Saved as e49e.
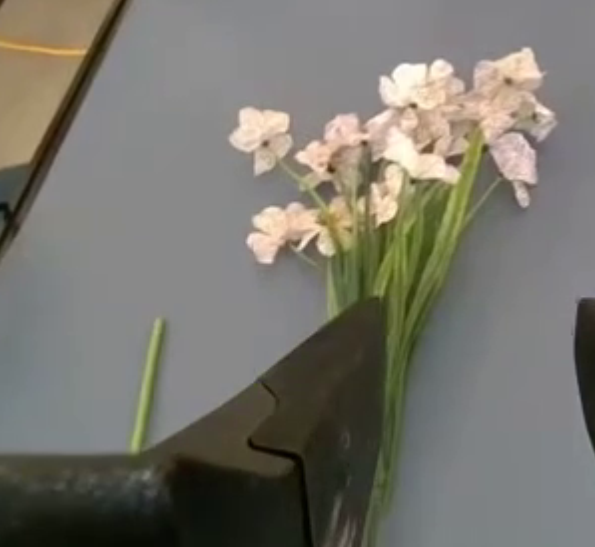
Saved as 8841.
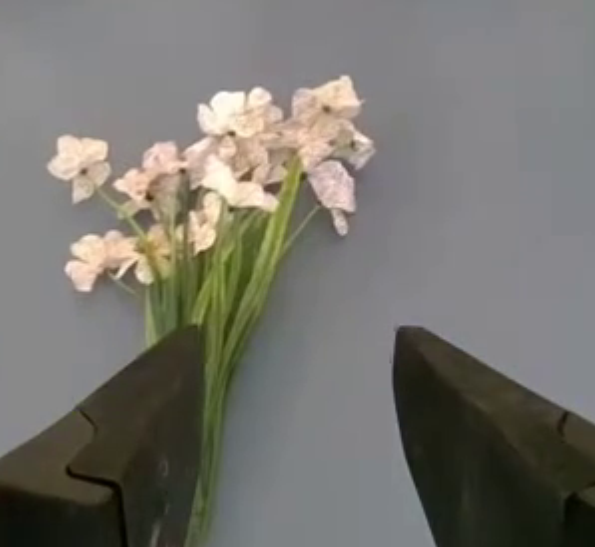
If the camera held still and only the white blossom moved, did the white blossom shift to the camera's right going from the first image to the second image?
no
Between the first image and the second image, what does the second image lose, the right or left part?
left
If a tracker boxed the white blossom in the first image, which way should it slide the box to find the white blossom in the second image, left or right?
left
